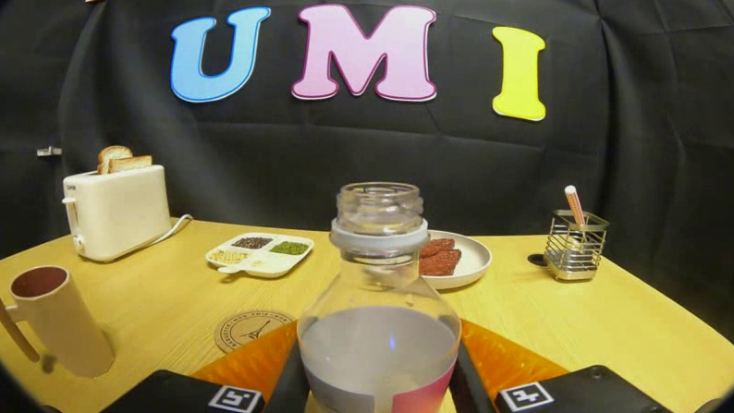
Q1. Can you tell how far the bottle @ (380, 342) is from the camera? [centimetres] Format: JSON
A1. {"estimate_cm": 8.9}

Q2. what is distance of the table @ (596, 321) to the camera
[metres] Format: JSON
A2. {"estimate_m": 0.253}

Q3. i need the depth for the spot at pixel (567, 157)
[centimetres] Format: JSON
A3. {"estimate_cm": 68.7}

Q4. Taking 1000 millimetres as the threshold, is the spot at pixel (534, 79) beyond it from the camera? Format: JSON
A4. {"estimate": false}

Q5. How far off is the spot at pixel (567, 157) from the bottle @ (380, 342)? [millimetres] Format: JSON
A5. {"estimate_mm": 831}

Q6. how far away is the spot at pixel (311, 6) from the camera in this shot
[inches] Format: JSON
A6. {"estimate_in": 24.1}

